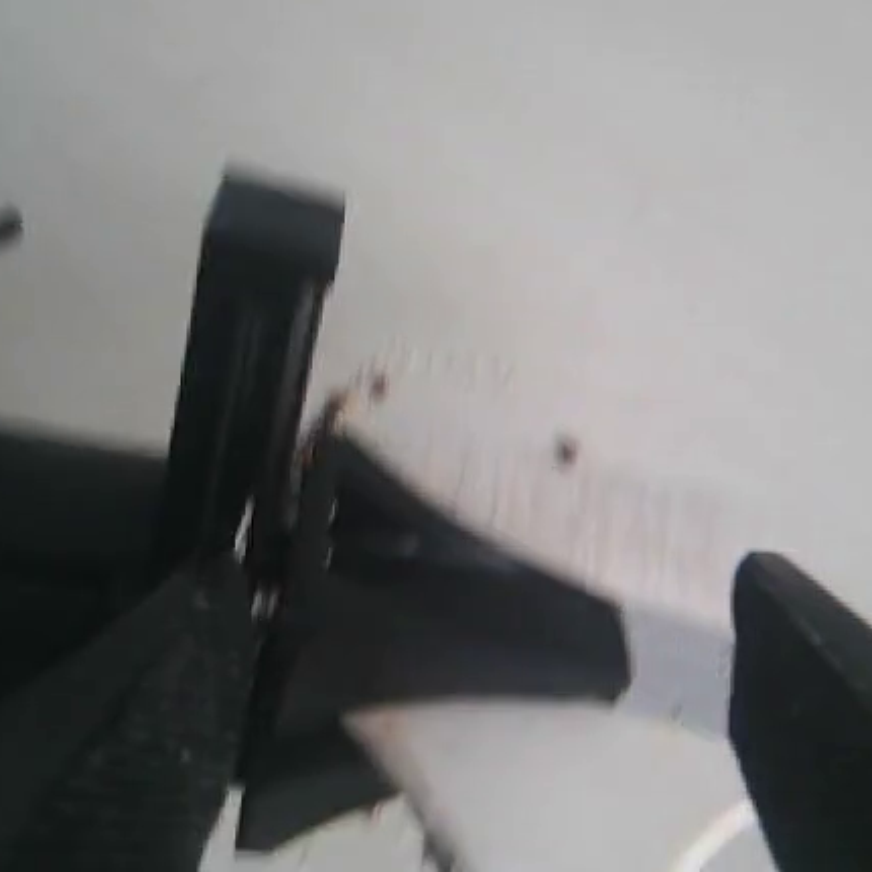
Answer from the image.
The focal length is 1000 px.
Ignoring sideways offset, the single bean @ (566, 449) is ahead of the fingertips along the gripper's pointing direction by 26.1 cm.
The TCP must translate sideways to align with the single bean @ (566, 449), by 3.4 cm right.
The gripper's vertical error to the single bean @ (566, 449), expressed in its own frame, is 10.5 cm down.
